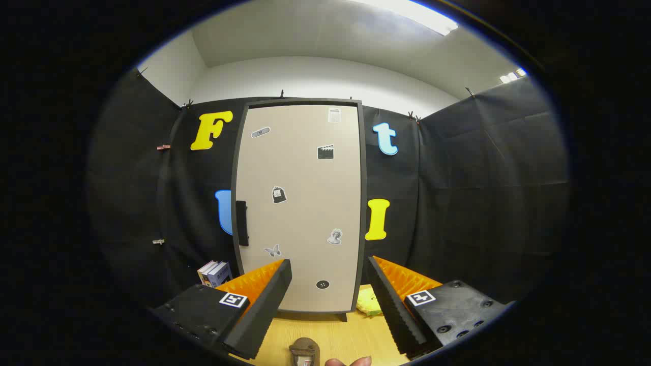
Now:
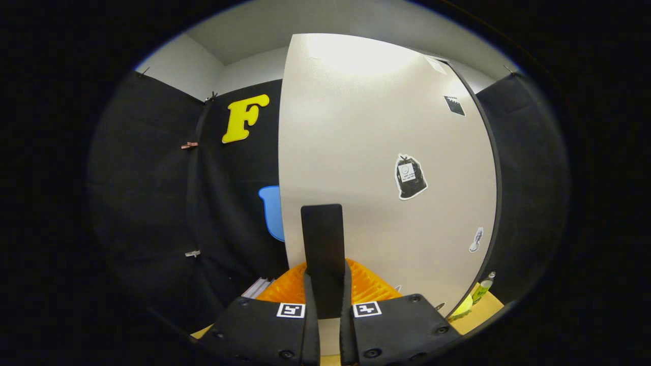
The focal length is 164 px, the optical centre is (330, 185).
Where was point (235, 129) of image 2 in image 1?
[202, 139]
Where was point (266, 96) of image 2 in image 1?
[231, 113]
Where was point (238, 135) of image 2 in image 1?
[204, 145]
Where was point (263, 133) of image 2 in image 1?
[224, 146]
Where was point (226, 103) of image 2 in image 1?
[198, 114]
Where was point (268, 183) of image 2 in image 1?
[222, 187]
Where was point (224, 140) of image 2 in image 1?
[192, 147]
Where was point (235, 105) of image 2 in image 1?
[205, 117]
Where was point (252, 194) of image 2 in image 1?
[210, 195]
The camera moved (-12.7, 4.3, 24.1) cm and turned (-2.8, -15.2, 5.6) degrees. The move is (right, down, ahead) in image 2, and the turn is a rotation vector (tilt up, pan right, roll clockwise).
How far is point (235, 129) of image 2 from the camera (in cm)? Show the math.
Same point in image 1: (202, 139)
Lens distortion: too large to triangulate
Estimated depth ≈ 79.7 cm
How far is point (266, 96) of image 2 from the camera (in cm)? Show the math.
Same point in image 1: (231, 113)
Lens distortion: too large to triangulate
Estimated depth ≈ 80.8 cm
